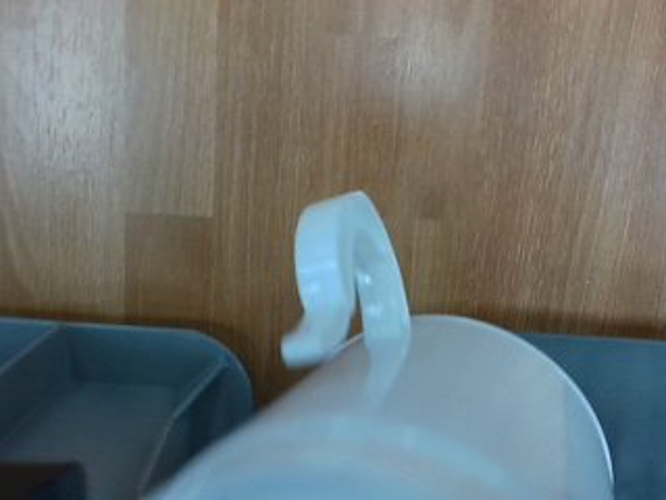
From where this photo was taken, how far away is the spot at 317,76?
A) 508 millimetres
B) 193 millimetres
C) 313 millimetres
B
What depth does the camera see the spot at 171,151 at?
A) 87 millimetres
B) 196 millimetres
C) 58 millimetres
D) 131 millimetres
B
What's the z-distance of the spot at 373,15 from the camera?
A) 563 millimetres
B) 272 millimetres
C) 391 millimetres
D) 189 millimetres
D
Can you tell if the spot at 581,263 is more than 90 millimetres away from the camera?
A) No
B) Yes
B
